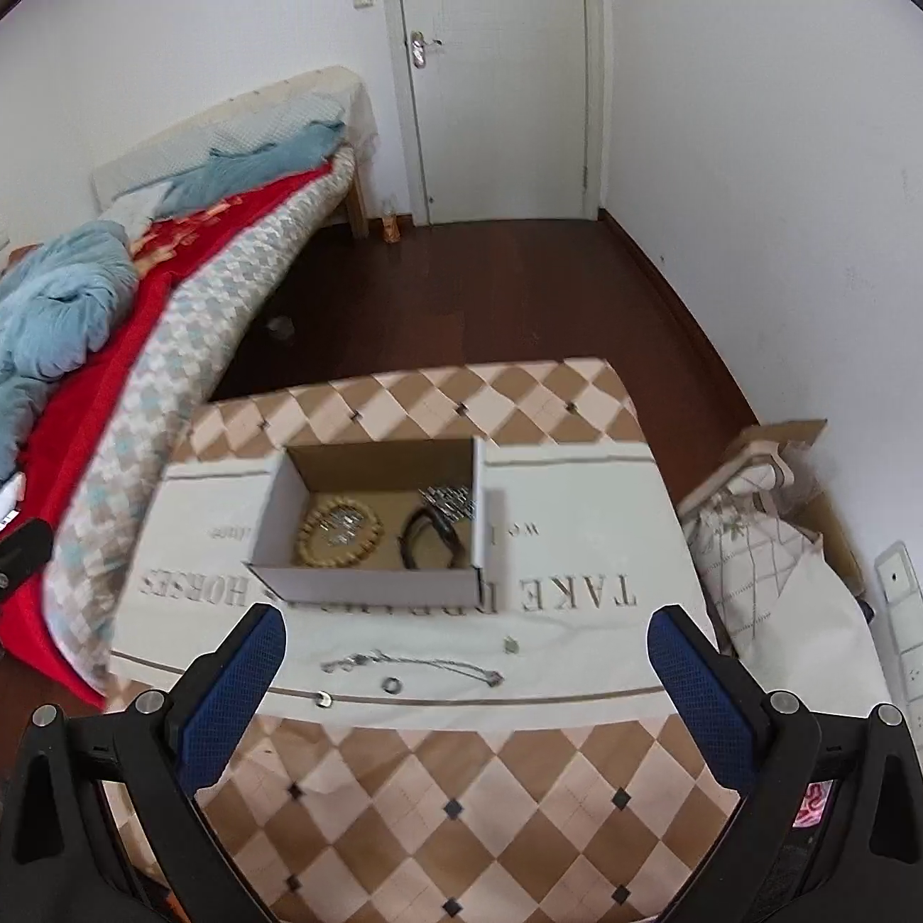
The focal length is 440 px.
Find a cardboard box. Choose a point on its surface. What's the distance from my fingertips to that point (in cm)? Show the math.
Where the fingertips would meet: at (468, 603), depth ≈ 12.9 cm
Cardboard box: at (383, 476), depth ≈ 39.8 cm
Forward = object depth − fingertip depth = 39.8 − 12.9 = 26.9 cm
Right of the fingertips ≈ -7.6 cm
Down from the fingertips ≈ -4.3 cm
Straight-line distance = √(forward² + right² + down²) = √(26.9² + (-7.6)² + (-4.3)²) = 28.3 cm
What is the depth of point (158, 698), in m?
0.064
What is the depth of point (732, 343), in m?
0.996
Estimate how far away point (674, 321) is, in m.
1.327
